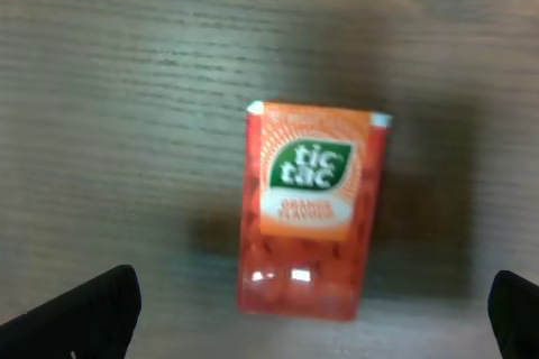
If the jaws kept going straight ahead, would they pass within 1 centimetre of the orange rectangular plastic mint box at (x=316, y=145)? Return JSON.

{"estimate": false}

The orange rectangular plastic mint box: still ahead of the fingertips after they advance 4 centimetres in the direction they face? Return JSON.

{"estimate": false}

